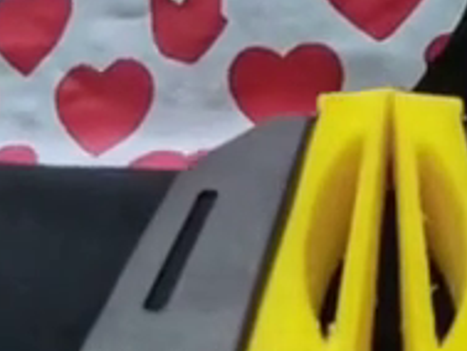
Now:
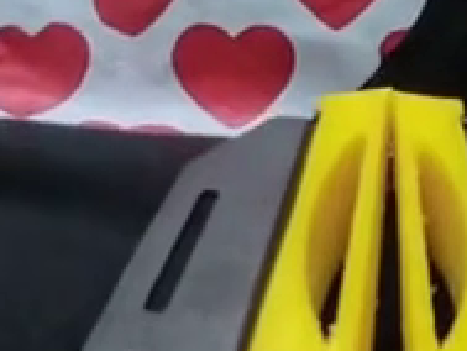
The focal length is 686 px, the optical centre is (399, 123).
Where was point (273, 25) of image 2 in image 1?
[320, 42]
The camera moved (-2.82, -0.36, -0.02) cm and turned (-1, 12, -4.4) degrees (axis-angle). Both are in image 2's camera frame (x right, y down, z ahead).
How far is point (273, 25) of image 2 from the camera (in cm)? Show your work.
Match in image 1: (320, 42)
Lens distortion: small
With the camera's turn undone = (320, 42) rotated by (1, -12, 4.4) degrees = (176, 14)
Shift in x = 176 − 273 = -97 px
Pixels from centre = 176 − 399 = -223 px
Depth = (focal length × move right − pixels from centre × move ahead) / shift = (686 × (-2.82) − (-223) × (-0.02)) / (-97) = (-1934.52 − 4.46) / (-97) = -1938.98 / (-97) = 20.0 cm
